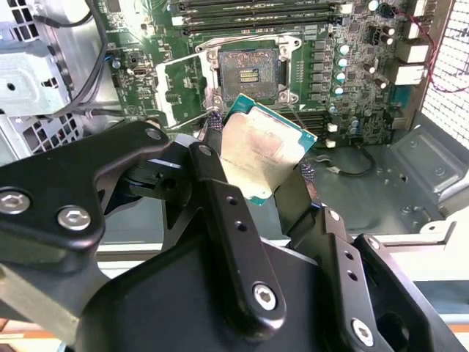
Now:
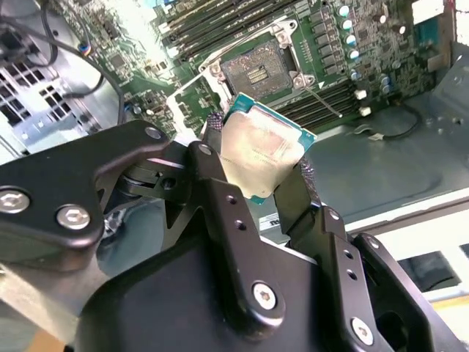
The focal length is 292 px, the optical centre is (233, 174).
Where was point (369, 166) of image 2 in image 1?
[322, 193]
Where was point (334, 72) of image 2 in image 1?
[316, 100]
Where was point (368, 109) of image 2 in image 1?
[333, 143]
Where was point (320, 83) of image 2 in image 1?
[301, 105]
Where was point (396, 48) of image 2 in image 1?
[373, 98]
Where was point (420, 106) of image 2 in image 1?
[375, 155]
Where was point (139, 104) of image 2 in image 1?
[120, 59]
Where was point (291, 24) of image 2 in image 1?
[295, 42]
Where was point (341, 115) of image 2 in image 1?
hidden
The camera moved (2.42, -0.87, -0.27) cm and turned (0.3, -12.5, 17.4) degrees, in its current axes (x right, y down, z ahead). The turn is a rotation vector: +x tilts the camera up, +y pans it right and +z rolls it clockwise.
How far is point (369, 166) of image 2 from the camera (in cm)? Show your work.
Match in image 1: (322, 193)
Lens distortion: small
Corrected for the turn = (322, 193) rotated by (-0.3, 12.5, -17.4) degrees = (399, 156)
Shift in x = 399 − 369 = 30 px
Pixels from centre = 399 − 233 = 166 px
Depth = (focal length × move right − pixels from centre × move ahead) ÷ shift = (292 × 2.42 − 166 × (-0.27)) ÷ 30 = (706.64 − (-44.82)) ÷ 30 = 751.46 ÷ 30 = 25.0 cm
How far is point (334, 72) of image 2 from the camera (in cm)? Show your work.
Match in image 1: (316, 100)
Lens distortion: small
Corrected for the turn = (316, 100) rotated by (-0.3, 12.5, -17.4) degrees = (360, 62)
Shift in x = 360 − 334 = 26 px
Pixels from centre = 360 − 233 = 127 px
Depth = (focal length × move right − pixels from centre × move ahead) ÷ shift = (292 × 2.42 − 127 × (-0.27)) ÷ 26 = (706.64 − (-34.29)) ÷ 26 = 740.93 ÷ 26 = 28.5 cm
